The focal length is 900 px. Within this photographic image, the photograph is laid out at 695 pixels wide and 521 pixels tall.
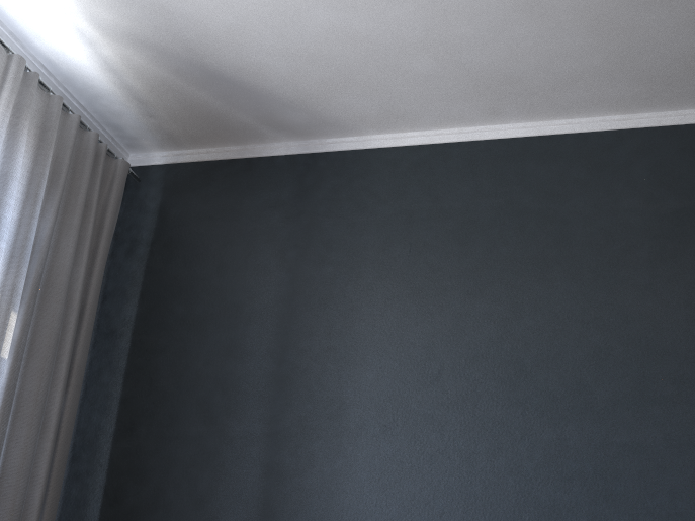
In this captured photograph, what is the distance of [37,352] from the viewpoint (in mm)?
3191

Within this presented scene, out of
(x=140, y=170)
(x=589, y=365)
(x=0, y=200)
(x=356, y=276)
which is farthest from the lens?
(x=140, y=170)

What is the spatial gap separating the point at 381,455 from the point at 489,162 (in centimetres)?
127

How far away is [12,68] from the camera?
3104 millimetres

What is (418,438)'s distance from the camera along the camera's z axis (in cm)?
328

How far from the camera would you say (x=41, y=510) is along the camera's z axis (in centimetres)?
317

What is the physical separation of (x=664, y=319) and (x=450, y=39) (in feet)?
4.16

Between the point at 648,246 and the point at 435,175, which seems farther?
the point at 435,175

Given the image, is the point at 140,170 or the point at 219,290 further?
the point at 140,170

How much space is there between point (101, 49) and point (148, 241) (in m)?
0.89

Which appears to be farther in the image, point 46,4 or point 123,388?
point 123,388

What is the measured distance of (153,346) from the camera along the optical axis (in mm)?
3753

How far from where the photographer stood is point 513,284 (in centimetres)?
342

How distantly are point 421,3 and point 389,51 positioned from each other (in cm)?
29

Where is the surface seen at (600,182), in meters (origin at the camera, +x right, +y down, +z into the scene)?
(0.99, -0.31, 3.49)

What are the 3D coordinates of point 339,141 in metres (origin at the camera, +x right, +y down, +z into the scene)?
(-0.03, -0.52, 3.90)

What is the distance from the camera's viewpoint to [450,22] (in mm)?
3137

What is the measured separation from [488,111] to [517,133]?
16 cm

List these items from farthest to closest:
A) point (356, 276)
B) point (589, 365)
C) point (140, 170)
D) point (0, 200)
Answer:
point (140, 170) → point (356, 276) → point (589, 365) → point (0, 200)

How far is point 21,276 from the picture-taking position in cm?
308

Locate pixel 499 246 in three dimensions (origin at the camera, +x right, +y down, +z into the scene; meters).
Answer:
(0.60, -0.06, 3.50)

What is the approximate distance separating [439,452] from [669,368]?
34.2 inches

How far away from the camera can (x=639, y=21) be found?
3046mm
